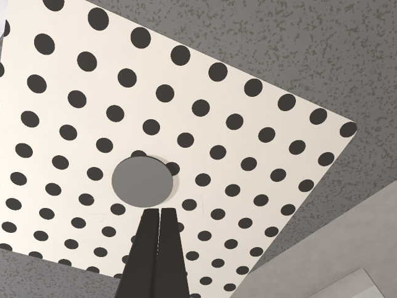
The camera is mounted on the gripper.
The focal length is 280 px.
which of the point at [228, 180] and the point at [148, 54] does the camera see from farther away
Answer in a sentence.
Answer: The point at [228, 180] is the farther one.
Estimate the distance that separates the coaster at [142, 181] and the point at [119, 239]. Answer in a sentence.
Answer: It comes to 0.120 metres.
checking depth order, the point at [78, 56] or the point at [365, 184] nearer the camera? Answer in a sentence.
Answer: The point at [78, 56] is closer to the camera.
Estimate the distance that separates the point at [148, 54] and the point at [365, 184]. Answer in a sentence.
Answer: The distance is about 0.357 metres.
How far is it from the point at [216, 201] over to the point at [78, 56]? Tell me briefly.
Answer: Best guess: 0.269 metres.
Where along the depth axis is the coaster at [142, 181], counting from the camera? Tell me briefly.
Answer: Somewhere near 0.385 metres.
